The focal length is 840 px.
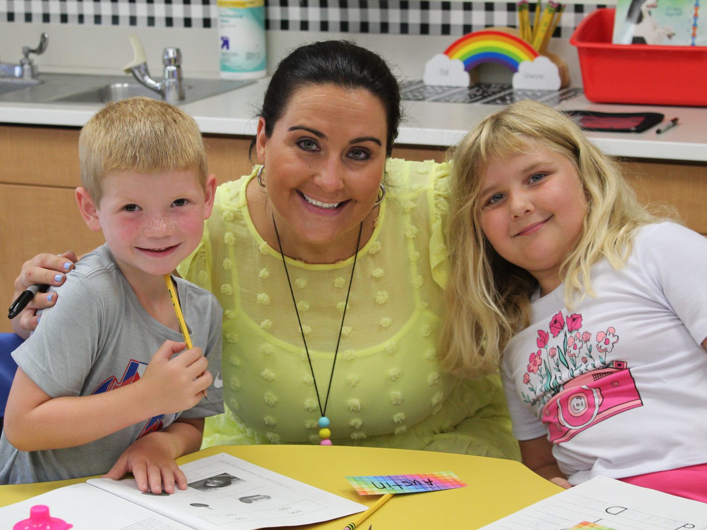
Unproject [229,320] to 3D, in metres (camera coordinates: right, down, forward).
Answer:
(-0.22, 0.10, 1.49)

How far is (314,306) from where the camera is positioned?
59.1 inches

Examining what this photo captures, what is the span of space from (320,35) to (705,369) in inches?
73.8

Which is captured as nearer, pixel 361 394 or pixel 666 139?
pixel 361 394

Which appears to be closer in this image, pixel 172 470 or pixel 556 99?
pixel 172 470

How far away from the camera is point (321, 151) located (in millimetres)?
1337

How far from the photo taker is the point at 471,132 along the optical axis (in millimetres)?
1486

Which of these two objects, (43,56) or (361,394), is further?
(43,56)

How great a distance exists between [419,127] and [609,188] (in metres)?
0.71

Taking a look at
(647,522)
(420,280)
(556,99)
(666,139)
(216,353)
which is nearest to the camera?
(647,522)

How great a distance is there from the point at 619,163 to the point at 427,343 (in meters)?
0.65

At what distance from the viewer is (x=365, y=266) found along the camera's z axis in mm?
1521

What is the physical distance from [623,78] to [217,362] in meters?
1.52

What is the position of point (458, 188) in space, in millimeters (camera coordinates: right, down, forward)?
(187, -136, 1489)

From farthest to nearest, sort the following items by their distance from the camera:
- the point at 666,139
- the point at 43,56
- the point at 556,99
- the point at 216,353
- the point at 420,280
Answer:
the point at 43,56 → the point at 556,99 → the point at 666,139 → the point at 420,280 → the point at 216,353

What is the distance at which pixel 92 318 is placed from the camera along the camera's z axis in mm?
1089

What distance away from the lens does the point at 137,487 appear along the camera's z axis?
988mm

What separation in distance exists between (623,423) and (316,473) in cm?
52

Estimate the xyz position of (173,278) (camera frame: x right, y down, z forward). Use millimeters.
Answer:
(-268, 20, 1245)

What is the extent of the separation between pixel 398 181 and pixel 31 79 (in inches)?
70.1

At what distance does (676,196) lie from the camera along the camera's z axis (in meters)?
1.92

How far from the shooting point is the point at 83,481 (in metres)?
0.98

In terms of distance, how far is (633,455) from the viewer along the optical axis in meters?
1.27
